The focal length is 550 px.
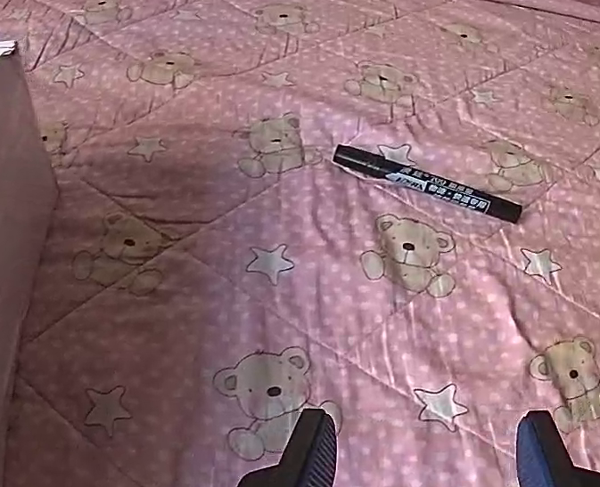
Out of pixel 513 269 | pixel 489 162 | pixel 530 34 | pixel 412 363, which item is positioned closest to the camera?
pixel 412 363

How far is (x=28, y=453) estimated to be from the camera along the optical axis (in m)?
0.245

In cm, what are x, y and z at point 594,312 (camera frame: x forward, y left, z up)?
(31.3, -18.7, -4.4)

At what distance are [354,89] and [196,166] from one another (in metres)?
0.148

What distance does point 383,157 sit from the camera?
378 mm

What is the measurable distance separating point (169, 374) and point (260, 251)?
0.305ft

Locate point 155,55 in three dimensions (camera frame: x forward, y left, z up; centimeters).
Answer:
(43.7, 12.8, 15.8)

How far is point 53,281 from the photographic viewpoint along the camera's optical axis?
306mm

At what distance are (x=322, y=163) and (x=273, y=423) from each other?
18.1 cm

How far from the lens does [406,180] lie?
35.9 cm

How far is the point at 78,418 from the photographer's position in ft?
0.848

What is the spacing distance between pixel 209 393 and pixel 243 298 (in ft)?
0.193

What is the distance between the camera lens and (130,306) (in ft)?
0.982

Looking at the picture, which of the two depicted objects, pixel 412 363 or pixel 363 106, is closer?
pixel 412 363

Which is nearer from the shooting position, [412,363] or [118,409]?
[118,409]

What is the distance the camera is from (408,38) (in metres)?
0.481

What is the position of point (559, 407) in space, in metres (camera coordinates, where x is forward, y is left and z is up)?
(0.270, -0.142, -0.092)

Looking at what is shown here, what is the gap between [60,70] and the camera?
1.369 ft

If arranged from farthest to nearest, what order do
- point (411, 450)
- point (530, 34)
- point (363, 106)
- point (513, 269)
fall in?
point (530, 34) → point (363, 106) → point (513, 269) → point (411, 450)

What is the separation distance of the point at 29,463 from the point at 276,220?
0.666 ft

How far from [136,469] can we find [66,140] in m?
0.241

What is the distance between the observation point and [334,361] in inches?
11.31
